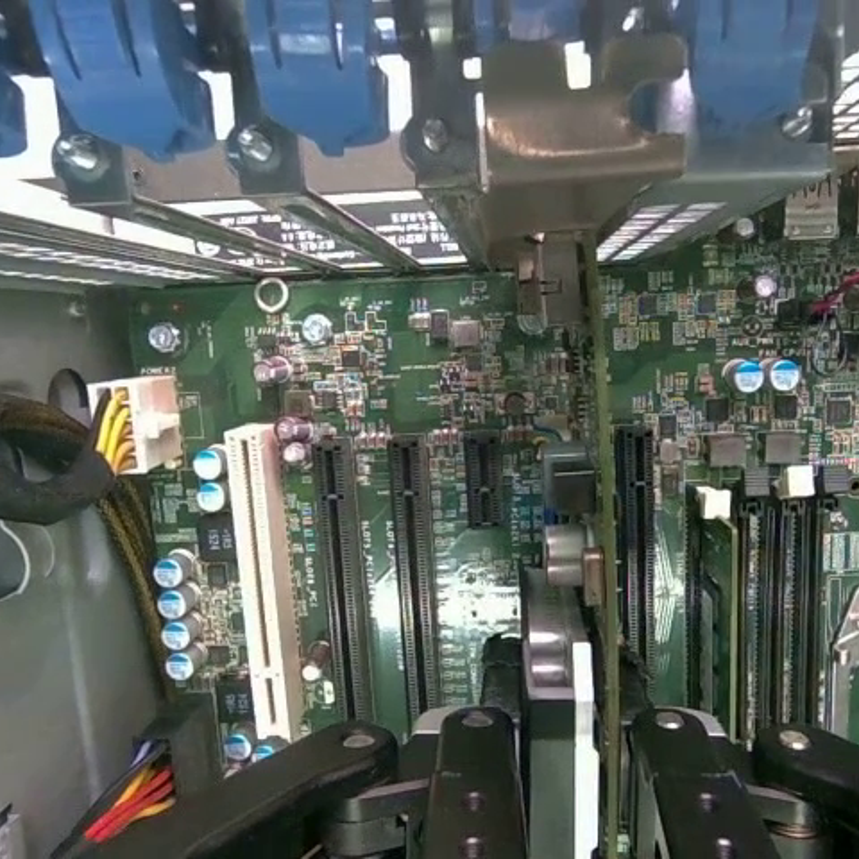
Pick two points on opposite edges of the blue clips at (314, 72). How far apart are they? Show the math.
Actual size ≈ 1.2 cm
Endpoints: (257, 84), (376, 61)
Apparent size = √((376 - 257)² + (84 - 61)²) = 121 px
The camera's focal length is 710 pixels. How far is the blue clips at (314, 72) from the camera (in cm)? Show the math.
Distance = focal length · actual size / apparent size = 710 · 1.2 / 121 = 7.0 cm
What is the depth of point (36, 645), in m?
0.161
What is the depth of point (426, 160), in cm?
8.0
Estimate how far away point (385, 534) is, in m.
0.197
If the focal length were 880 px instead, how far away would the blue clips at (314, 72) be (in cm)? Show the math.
Distance = focal length · actual size / apparent size = 880 · 1.2 / 121 = 8.7 cm
